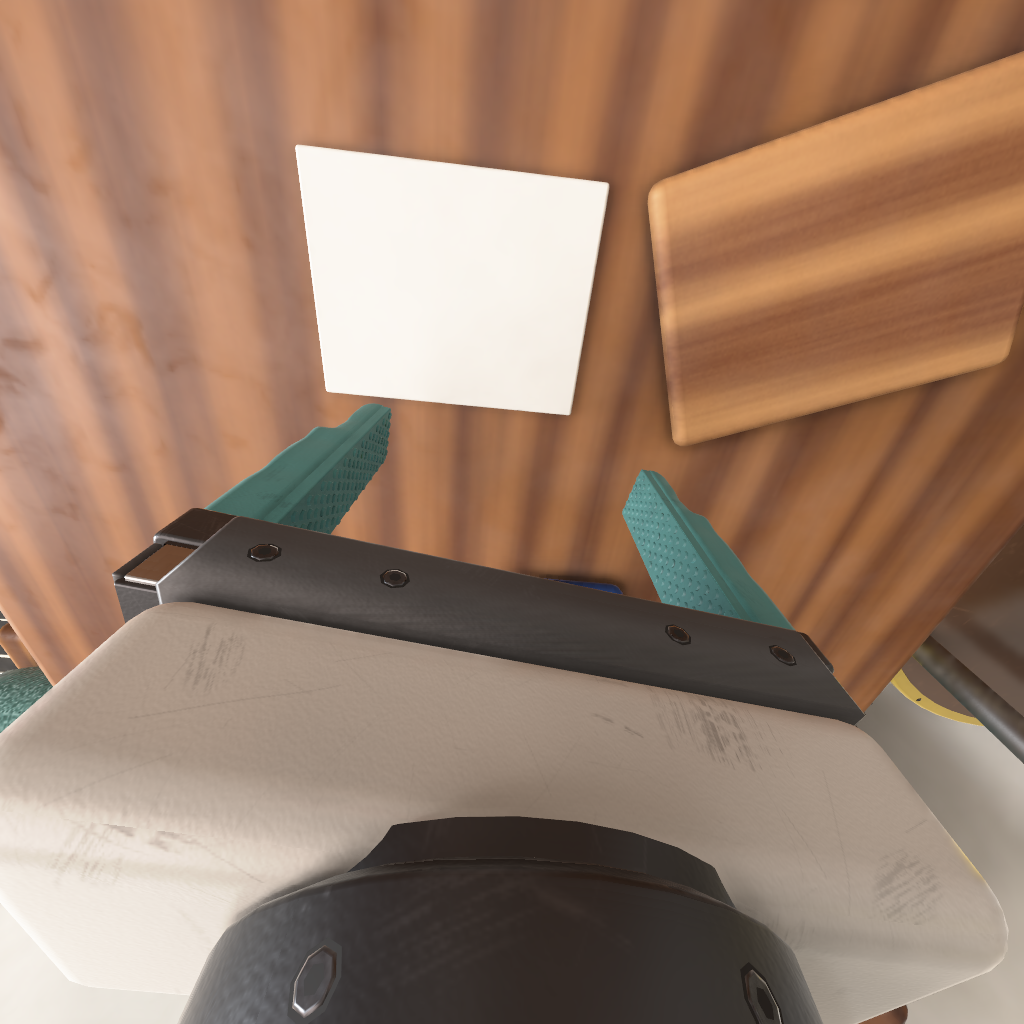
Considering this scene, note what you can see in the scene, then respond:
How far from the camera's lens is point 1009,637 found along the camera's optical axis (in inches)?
18.05

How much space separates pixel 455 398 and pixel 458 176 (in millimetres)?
92

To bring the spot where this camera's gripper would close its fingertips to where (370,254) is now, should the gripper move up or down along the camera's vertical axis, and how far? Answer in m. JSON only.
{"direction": "up", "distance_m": 0.094}

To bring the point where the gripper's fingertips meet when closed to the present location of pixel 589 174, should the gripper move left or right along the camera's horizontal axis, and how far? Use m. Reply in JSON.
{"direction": "right", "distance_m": 0.032}

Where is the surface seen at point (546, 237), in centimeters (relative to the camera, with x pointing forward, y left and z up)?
(18.2, -1.5, 12.1)

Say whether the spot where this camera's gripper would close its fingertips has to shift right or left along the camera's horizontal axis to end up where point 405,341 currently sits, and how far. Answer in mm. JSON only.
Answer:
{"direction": "left", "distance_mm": 53}

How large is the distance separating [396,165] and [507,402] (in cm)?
10.8

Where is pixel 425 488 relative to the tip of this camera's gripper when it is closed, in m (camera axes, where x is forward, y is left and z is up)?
(0.063, 0.053, -0.007)

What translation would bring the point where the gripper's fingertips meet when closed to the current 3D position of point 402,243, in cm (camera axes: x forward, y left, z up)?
(-0.1, 4.9, 9.8)

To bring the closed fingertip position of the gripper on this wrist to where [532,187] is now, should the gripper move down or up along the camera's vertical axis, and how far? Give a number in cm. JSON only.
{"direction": "up", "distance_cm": 11.5}

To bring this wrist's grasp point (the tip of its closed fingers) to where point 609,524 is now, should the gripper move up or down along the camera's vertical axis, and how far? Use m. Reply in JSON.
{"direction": "down", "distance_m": 0.029}

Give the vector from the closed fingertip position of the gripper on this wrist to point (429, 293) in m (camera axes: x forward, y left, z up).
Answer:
(0.009, 0.039, 0.081)

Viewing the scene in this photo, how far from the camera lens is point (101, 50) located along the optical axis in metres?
0.156

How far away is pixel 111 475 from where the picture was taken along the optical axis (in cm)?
24.4

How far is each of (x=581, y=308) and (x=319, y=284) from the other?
12.3cm

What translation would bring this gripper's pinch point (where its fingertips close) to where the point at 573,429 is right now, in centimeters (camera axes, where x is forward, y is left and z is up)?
(4.5, -3.3, 2.4)

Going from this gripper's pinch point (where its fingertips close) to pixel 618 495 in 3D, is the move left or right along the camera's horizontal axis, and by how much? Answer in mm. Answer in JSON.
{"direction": "right", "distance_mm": 64}

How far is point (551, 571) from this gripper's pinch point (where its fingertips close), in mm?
116

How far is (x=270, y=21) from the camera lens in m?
0.152

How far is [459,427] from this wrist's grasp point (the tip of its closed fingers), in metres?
0.059
